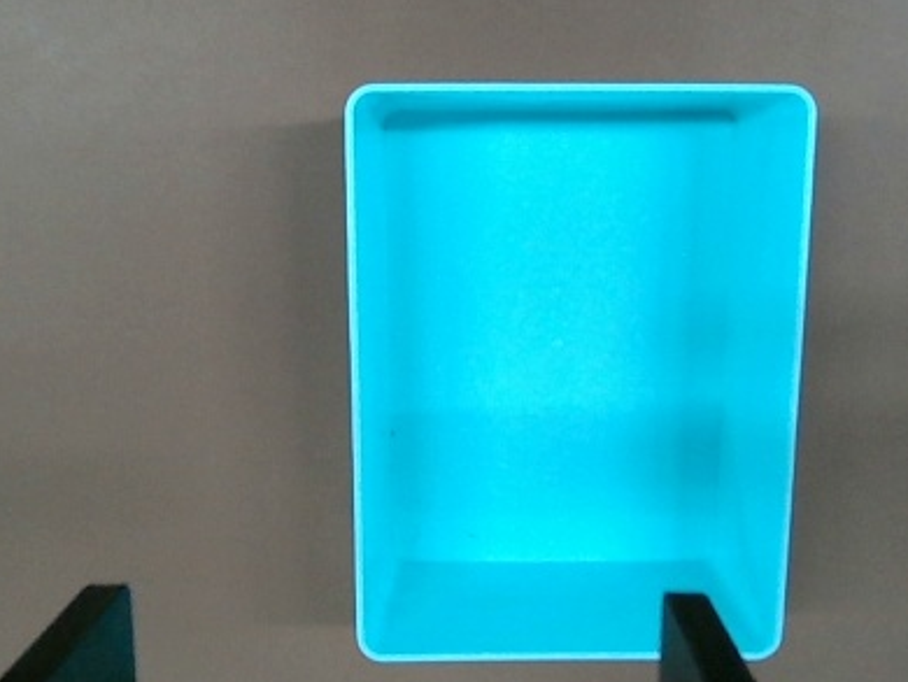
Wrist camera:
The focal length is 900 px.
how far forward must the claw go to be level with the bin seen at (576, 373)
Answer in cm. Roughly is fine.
41 centimetres.

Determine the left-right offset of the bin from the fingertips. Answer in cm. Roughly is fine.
Right 9 centimetres.

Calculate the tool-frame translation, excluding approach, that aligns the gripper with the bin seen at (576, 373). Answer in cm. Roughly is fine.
Right 9 centimetres / down 5 centimetres.

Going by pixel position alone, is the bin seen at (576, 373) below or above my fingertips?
Above.

